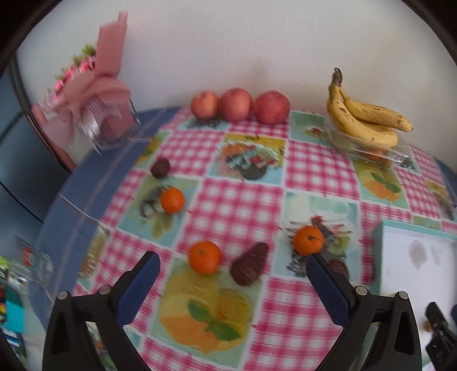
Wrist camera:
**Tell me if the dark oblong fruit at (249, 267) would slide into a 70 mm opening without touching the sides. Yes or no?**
Yes

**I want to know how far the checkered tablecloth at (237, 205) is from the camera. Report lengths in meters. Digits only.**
0.239

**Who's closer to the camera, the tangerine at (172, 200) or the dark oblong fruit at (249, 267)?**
dark oblong fruit

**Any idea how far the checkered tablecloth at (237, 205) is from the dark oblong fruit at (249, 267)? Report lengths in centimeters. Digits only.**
9.4

